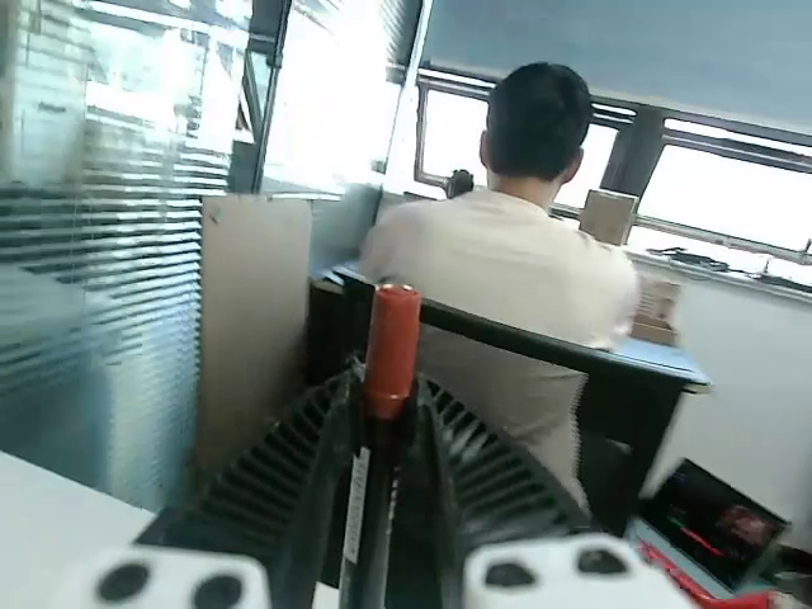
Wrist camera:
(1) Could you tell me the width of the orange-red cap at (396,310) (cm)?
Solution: 1.1cm, roughly.
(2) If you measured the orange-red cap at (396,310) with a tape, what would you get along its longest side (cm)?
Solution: I make the orange-red cap at (396,310) about 3.1cm.
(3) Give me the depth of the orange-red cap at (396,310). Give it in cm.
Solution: It's 13.0cm away.
